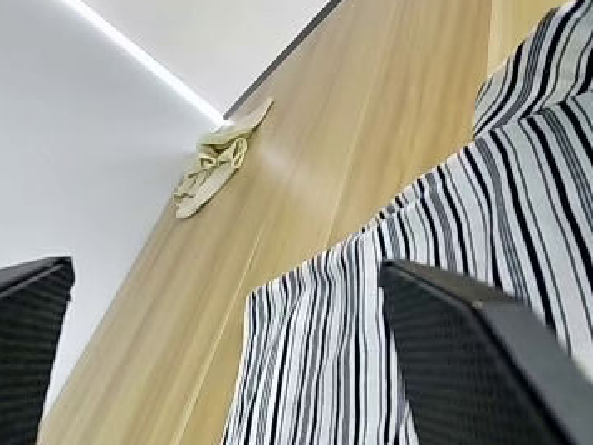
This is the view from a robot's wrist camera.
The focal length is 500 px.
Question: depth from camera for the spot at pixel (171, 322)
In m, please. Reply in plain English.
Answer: Roughly 0.565 m from the viewpoint.

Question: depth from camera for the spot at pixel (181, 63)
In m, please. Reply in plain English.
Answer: Roughly 1.071 m from the viewpoint.

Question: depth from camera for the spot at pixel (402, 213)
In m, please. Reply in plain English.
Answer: Roughly 0.343 m from the viewpoint.

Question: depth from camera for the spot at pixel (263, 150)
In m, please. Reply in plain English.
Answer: Roughly 0.708 m from the viewpoint.

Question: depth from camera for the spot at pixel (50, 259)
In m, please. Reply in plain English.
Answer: Roughly 0.088 m from the viewpoint.

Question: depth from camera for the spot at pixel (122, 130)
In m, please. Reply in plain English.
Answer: Roughly 0.956 m from the viewpoint.

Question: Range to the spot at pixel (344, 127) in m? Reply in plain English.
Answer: 0.530 m or so.

